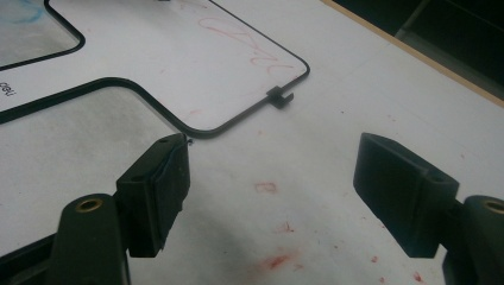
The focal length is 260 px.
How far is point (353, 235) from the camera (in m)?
0.156
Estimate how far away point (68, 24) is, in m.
0.208
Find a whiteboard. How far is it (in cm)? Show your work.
Position in the image: (172, 50)
Opposite edges: (50, 57), (307, 74)
Size in the image = √((307 − 50)² + (74 − 57)²) = 258 px
Real size ≈ 21.1 cm
Depth = focal length × real size ÷ size in the image = 260 × 21.1 ÷ 258 = 21.3 cm
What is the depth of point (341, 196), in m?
0.173
